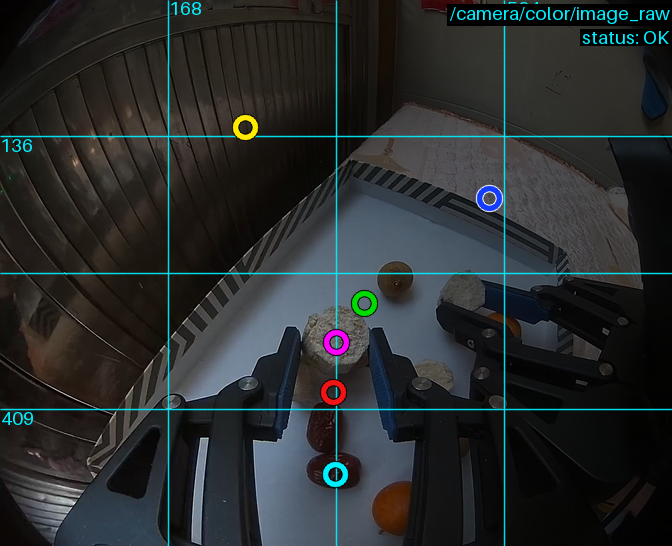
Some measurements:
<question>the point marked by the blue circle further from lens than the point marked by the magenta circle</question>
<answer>Yes.</answer>
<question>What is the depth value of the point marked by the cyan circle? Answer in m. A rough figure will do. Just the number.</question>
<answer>0.10</answer>
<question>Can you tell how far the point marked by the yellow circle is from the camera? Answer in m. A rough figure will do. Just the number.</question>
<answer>0.27</answer>
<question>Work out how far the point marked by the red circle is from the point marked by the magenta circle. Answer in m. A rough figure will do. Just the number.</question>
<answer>0.05</answer>
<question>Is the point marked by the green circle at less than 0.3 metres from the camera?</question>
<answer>Yes.</answer>
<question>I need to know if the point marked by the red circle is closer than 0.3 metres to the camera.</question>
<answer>Yes.</answer>
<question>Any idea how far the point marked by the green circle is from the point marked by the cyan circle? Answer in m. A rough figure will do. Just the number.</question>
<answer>0.11</answer>
